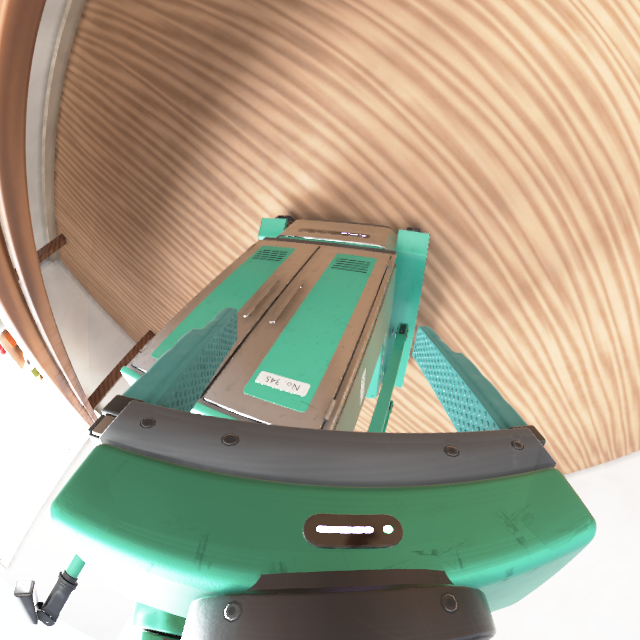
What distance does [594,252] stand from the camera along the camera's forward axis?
0.642 metres

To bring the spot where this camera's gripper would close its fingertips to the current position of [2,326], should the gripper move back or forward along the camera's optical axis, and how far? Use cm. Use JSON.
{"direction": "forward", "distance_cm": 22.2}

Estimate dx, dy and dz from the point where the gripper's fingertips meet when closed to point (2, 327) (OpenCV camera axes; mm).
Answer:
(-800, 10, 223)

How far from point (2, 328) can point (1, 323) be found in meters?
0.017

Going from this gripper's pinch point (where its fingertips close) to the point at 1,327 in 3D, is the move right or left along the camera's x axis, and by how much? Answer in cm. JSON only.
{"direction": "left", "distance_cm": 79.9}

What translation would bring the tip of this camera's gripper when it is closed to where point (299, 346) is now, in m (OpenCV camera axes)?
(-0.038, 0.033, 0.264)

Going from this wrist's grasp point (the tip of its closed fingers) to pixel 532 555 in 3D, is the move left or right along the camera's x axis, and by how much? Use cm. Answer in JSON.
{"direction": "right", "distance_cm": 3.8}

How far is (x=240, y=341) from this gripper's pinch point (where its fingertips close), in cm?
31.8

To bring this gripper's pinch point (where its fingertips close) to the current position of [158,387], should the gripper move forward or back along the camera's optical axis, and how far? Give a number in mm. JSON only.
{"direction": "back", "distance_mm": 108}

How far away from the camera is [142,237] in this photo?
4.569 ft

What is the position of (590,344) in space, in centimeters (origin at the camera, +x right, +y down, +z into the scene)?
(107.8, 9.8, 82.8)

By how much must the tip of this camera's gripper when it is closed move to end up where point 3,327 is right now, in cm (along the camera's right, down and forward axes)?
(-80.1, 1.0, 22.7)

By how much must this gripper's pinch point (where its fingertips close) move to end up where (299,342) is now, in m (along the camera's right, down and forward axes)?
(-0.039, 0.027, 0.271)

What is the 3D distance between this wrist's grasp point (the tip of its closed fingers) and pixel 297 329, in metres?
0.299

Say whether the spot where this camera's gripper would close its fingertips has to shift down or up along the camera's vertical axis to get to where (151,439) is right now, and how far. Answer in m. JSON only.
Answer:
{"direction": "down", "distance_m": 0.021}

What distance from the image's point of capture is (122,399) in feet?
0.285

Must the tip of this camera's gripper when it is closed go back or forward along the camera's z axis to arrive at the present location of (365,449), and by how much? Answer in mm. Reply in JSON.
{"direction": "back", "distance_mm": 138}

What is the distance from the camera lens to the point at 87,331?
2094 mm
